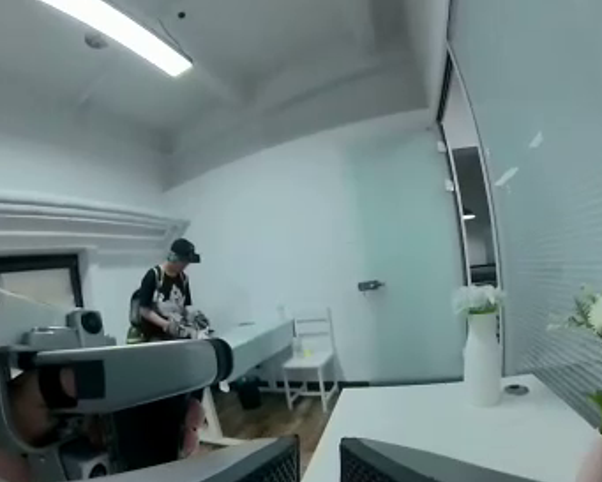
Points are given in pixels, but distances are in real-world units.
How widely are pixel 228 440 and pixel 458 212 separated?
253.5 centimetres

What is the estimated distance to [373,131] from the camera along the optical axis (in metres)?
2.316

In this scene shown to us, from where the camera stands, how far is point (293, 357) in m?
2.237

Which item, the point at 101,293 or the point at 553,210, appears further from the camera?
the point at 101,293

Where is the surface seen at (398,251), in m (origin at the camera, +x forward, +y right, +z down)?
(2.147, 0.805, 0.069)

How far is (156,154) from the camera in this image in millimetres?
3095

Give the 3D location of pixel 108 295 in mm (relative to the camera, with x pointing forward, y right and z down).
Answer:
(2330, -1932, 455)

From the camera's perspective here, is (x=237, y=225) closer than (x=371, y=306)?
No

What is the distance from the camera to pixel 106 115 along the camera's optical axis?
8.256 ft

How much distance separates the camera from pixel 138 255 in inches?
110.07

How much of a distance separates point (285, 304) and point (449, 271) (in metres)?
1.497

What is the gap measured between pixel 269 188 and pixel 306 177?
1.249ft

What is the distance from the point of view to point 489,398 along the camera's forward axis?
478 mm

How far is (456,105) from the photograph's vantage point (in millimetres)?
1784

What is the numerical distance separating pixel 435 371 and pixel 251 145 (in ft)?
9.122

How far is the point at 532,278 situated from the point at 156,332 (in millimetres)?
2198

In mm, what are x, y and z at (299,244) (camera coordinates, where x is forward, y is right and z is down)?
(2467, -17, 30)

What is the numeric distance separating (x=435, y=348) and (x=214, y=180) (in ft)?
8.973

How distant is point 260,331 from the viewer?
200.4 centimetres

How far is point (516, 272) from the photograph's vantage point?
2.925ft

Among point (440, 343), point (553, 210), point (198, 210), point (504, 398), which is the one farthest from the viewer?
point (198, 210)

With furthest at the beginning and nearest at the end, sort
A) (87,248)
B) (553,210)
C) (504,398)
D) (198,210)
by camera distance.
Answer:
(198,210), (87,248), (553,210), (504,398)

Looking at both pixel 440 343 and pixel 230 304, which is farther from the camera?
pixel 230 304
